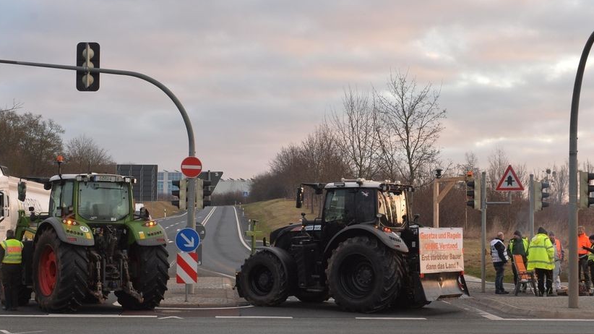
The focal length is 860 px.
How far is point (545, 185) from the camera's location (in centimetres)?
2377

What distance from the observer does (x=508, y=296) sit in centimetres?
2216

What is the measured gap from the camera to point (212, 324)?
15.4 m

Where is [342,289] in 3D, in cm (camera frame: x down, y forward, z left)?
(251, 1761, -93)

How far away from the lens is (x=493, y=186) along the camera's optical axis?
55.2 meters

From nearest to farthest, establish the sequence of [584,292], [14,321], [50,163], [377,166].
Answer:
[14,321] → [584,292] → [377,166] → [50,163]

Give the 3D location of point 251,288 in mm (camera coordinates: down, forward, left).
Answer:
(2698, 19149, 1022)

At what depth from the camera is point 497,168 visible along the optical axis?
70.9 meters

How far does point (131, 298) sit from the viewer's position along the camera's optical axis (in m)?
18.1

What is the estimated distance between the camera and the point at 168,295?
2127 centimetres

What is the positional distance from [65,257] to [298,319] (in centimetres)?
458

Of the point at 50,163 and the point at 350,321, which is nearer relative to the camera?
the point at 350,321

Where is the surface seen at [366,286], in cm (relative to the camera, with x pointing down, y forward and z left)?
(244, 1752, -141)

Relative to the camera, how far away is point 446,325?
51.0ft

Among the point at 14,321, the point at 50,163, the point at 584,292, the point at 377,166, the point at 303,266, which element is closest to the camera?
the point at 14,321

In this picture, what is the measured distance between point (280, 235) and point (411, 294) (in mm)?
3249

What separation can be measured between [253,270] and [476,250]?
23.2 m

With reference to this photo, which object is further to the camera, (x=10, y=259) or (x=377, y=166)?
(x=377, y=166)

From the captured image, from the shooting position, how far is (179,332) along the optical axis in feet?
45.8

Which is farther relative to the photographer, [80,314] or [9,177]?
[9,177]

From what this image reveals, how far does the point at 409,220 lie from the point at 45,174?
57.5m

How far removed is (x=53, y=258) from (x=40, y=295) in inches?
30.8

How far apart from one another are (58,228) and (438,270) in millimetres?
7689
